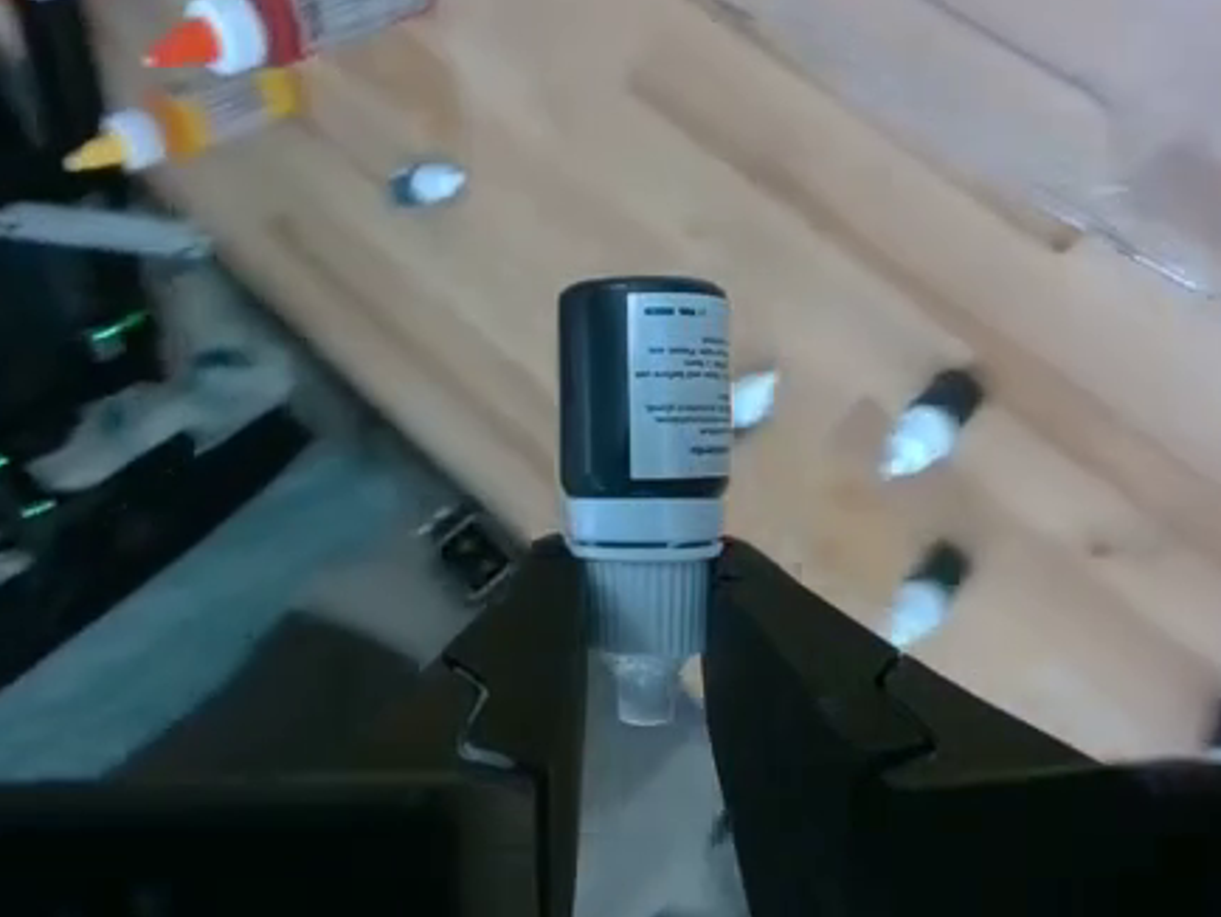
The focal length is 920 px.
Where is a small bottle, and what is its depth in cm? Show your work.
Position in the image: (161, 130)
Edges: (66, 158), (297, 85)
Size in pixels = √((297 − 66)² + (158 − 85)²) = 242 px
Actual size ≈ 11.8 cm
Depth = focal length × actual size ÷ size in pixels = 920 × 11.8 ÷ 242 = 44.9 cm
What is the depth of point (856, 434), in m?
0.354
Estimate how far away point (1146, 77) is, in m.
0.225
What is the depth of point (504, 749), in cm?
6.1
